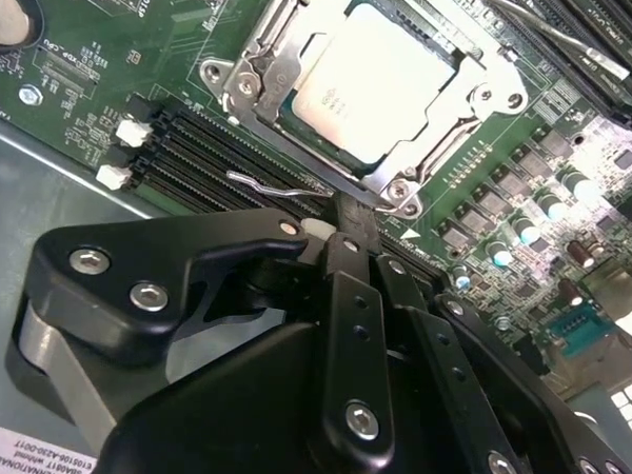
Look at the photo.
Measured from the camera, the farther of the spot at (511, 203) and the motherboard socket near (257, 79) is the spot at (511, 203).
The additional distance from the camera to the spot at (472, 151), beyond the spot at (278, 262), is 5.8 centimetres.
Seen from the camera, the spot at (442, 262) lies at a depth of 19.4 centimetres.
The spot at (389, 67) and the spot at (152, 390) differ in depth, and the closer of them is the spot at (152, 390).
